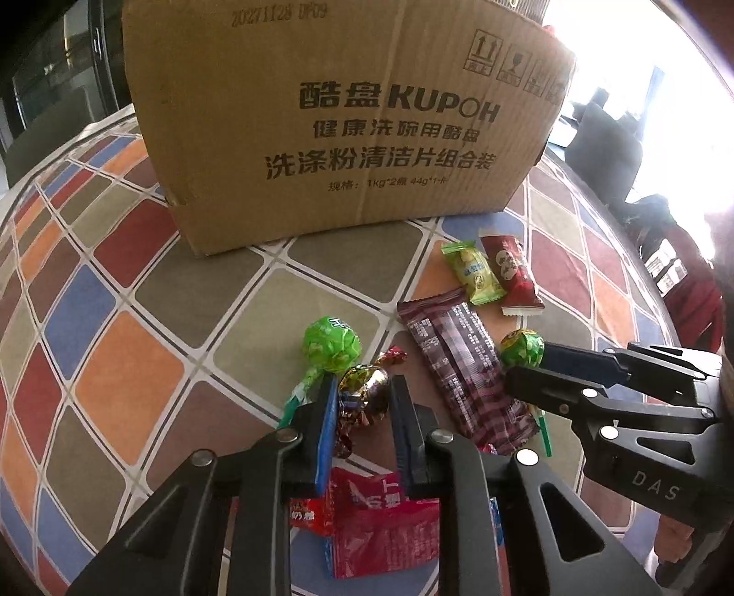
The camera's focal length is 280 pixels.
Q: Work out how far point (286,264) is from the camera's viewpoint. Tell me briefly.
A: 156 mm or so.
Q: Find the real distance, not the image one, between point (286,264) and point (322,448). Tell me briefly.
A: Looks like 109 mm.
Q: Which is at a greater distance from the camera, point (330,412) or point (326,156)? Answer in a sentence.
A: Point (326,156) is the more distant one.
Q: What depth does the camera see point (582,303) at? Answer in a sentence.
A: It's 178 mm away.
